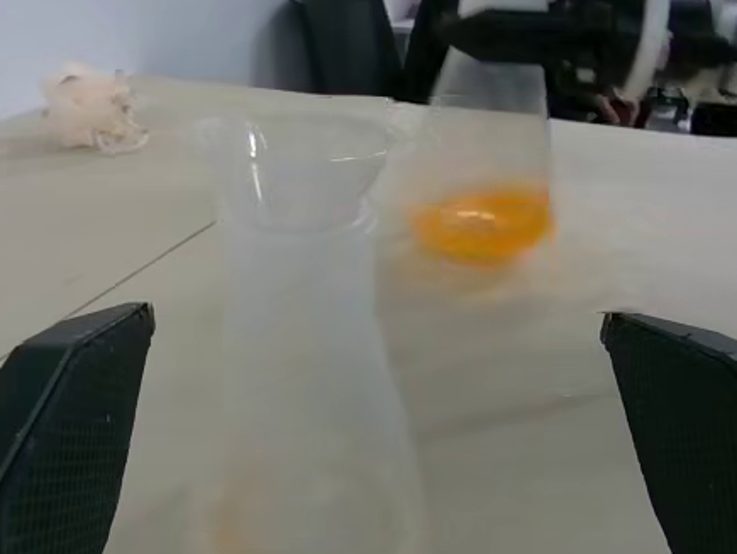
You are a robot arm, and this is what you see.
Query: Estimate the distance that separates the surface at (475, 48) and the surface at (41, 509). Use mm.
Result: 300 millimetres
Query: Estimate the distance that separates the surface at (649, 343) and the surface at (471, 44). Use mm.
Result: 254 millimetres
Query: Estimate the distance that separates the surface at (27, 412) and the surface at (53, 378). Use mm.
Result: 5 millimetres
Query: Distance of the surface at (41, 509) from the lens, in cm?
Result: 6 centimetres
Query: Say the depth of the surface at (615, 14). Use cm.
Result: 30 centimetres
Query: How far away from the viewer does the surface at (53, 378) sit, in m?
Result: 0.07 metres
